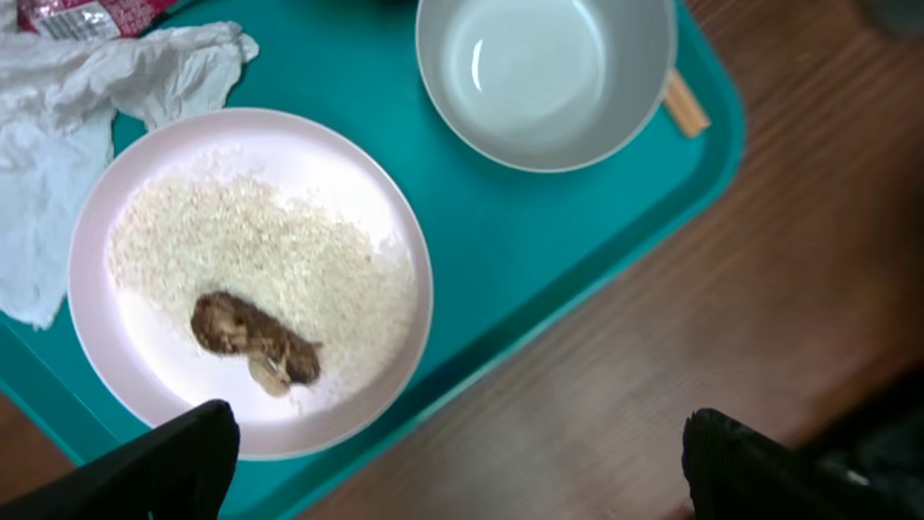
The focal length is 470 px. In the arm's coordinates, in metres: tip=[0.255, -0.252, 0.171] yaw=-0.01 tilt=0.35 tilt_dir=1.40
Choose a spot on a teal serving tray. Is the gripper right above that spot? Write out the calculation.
Teal serving tray: at (534, 236)
Spot straight below the gripper: (444, 287)
Gap right in the image: about 0.052 m
Gap up in the image: about 0.030 m
Image right, in the arm's axes = (cos(yaw), sin(yaw)) = (cos(-0.01), sin(-0.01)) = (1.000, -0.010)
Image up, in the arm's axes = (-sin(yaw), cos(yaw)) = (0.010, 1.000)
Move = gap right * image right + gap up * image up = 0.052 * (1.000, -0.010) + 0.030 * (0.010, 1.000) = (0.052, 0.029) m
Target = tip + move = (0.255, -0.252) + (0.052, 0.029) = (0.307, -0.223) m
Length of the move = sqrt(0.052^2 + 0.029^2) = 0.060 m
Lined up (within 0.02 m)? 0.060 >= 0.02, so no
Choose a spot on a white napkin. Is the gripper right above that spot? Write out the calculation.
White napkin: at (162, 77)
Spot straight below the gripper: (444, 287)
Gap right in the image: about -0.141 m
Gap up in the image: about 0.108 m
Image right, in the arm's axes = (cos(yaw), sin(yaw)) = (cos(-0.01), sin(-0.01)) = (1.000, -0.010)
Image up, in the arm's axes = (-sin(yaw), cos(yaw)) = (0.010, 1.000)
Move = gap right * image right + gap up * image up = -0.141 * (1.000, -0.010) + 0.108 * (0.010, 1.000) = (-0.140, 0.109) m
Target = tip + move = (0.255, -0.252) + (-0.140, 0.109) = (0.115, -0.143) m
Length of the move = sqrt((-0.140)^2 + 0.109^2) = 0.177 m
Lined up (within 0.02 m)? 0.177 >= 0.02, so no
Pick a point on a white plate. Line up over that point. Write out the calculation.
White plate: at (159, 377)
Spot straight below the gripper: (444, 287)
Gap right in the image: about -0.160 m
Gap up in the image: about -0.051 m
Image right, in the arm's axes = (cos(yaw), sin(yaw)) = (cos(-0.01), sin(-0.01)) = (1.000, -0.010)
Image up, in the arm's axes = (-sin(yaw), cos(yaw)) = (0.010, 1.000)
Move = gap right * image right + gap up * image up = -0.160 * (1.000, -0.010) + (-0.051) * (0.010, 1.000) = (-0.161, -0.049) m
Target = tip + move = (0.255, -0.252) + (-0.161, -0.049) = (0.094, -0.301) m
Length of the move = sqrt((-0.161)^2 + (-0.049)^2) = 0.168 m
Already lined up (within 0.02 m)? 0.168 >= 0.02, so no
